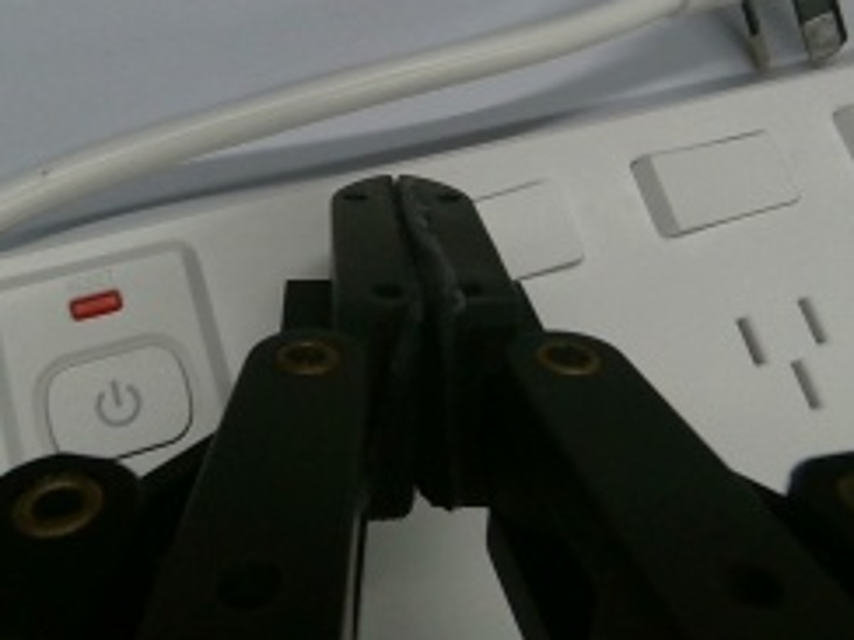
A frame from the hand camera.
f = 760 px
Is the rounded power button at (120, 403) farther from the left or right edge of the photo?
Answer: Right
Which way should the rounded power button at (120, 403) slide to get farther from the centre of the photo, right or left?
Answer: Left
